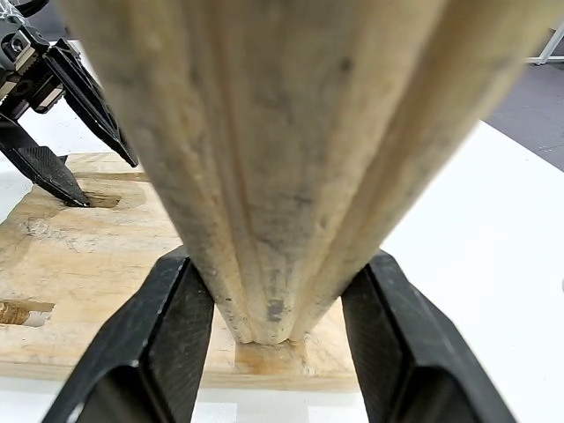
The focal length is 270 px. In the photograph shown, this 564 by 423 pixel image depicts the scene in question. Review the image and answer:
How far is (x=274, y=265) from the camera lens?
0.200 ft

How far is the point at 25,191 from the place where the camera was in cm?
22.9

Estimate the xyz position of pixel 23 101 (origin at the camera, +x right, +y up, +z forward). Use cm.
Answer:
(-16.4, 8.1, 16.8)

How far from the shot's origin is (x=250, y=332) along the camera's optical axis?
106 mm

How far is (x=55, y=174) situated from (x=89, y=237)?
0.059 metres

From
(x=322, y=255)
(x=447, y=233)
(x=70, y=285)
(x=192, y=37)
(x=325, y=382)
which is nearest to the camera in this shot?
(x=192, y=37)

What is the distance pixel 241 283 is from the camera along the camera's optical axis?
71mm

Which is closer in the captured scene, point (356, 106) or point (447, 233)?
point (356, 106)

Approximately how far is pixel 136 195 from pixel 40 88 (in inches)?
3.39

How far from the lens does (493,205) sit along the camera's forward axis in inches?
8.80

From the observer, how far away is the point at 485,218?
0.702 ft

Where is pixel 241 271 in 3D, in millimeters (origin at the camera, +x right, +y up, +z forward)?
(-9, -11, 66)

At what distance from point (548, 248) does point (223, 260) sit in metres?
0.252

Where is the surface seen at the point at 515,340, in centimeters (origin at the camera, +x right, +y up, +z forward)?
(13.7, -6.5, 15.5)

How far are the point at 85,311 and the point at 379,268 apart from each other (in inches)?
5.96

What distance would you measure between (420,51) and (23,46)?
0.222 m

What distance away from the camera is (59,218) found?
0.189 metres

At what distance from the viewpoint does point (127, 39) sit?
3.1 cm

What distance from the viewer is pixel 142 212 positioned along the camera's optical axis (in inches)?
7.80

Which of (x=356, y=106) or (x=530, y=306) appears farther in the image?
(x=530, y=306)

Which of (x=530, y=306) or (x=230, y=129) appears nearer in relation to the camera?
(x=230, y=129)

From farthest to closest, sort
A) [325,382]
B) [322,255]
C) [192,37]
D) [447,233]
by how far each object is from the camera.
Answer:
[447,233] → [325,382] → [322,255] → [192,37]
